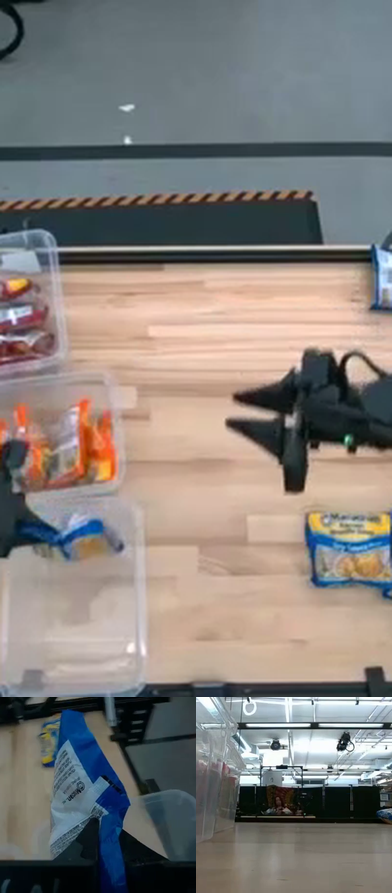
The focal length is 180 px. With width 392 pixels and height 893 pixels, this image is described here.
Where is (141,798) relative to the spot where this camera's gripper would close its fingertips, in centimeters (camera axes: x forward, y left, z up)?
(18.1, -6.7, 1.4)

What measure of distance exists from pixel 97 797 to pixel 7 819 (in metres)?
0.380

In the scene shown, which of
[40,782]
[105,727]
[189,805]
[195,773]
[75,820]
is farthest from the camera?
[195,773]

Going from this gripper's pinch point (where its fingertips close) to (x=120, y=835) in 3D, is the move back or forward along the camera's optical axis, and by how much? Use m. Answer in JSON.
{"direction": "back", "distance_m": 0.030}

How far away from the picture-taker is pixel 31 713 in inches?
25.19

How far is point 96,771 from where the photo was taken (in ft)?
0.370

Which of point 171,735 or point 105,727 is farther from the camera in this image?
point 171,735

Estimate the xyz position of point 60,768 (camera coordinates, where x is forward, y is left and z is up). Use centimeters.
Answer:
(12.4, 2.7, 1.9)

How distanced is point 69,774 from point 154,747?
6.454ft

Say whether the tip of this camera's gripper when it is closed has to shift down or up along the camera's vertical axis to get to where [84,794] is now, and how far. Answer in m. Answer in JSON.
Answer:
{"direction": "up", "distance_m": 0.021}

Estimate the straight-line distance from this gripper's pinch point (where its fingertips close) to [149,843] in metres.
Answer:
0.325

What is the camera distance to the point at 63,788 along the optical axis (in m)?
0.123

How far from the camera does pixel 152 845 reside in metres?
0.399

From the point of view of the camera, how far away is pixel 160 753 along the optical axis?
1877mm

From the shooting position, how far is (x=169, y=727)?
2139mm

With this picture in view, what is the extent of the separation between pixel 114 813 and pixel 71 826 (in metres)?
0.032

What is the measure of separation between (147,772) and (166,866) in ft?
5.759

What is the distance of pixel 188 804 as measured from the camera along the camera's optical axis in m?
0.287

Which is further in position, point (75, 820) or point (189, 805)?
point (189, 805)

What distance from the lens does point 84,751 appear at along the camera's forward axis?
0.117 metres

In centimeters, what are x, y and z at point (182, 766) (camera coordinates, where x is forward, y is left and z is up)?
(178.7, -82.2, 28.0)

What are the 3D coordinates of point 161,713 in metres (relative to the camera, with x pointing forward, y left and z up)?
(2.309, -0.806, 1.040)

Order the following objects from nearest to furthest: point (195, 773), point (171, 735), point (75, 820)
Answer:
point (75, 820) < point (195, 773) < point (171, 735)

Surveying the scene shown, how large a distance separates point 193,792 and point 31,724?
4.826 feet

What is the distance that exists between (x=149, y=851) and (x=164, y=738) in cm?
219.1

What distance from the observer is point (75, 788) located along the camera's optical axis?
0.383 ft

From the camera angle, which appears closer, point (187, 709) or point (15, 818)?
point (15, 818)
